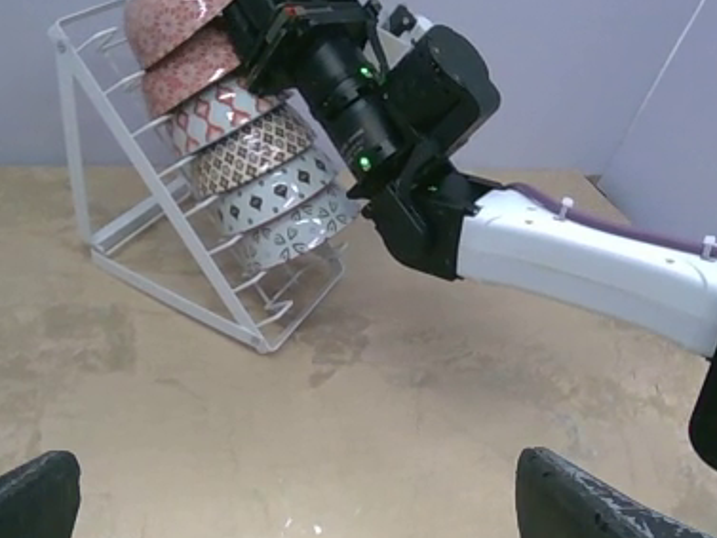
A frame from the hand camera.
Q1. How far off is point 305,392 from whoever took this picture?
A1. 625 mm

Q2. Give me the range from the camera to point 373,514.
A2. 549 mm

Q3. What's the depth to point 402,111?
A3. 514 mm

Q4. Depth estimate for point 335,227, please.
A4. 611 mm

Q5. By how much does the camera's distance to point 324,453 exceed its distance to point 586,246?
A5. 101 mm

